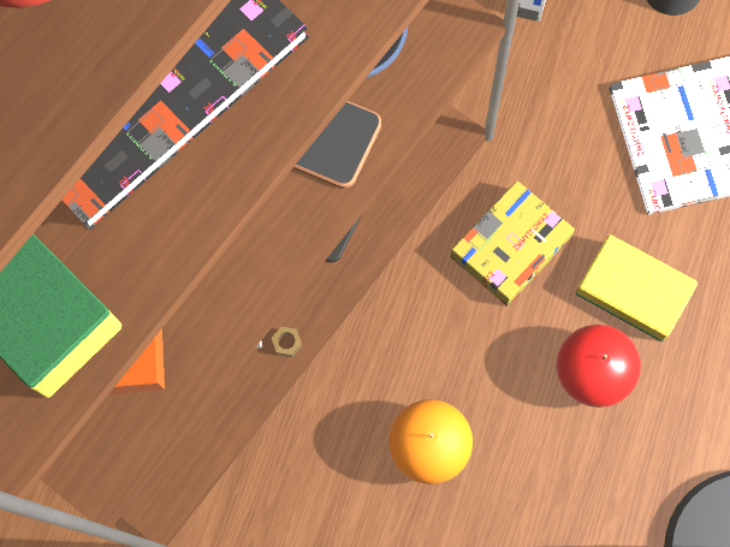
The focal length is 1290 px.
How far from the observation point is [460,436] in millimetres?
1164

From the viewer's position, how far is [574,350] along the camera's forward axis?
3.884 feet

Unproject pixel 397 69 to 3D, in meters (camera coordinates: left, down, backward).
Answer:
(-0.026, -0.167, -1.053)

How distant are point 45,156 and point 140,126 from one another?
0.25 metres

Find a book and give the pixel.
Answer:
[729, 126]

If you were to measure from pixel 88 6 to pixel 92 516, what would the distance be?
0.52 meters

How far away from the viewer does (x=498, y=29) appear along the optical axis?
1060 mm

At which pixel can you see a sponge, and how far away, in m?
(41, 319), 0.715 m

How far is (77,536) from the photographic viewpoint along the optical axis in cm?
121.2

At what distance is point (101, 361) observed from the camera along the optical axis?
0.75m

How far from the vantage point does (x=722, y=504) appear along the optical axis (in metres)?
1.19

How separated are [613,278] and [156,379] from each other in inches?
19.14

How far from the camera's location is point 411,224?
1.27 m

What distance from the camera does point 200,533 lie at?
1.21m

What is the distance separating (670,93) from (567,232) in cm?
18.8

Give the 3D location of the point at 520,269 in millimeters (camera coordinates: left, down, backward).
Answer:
(-149, -3, -1239)
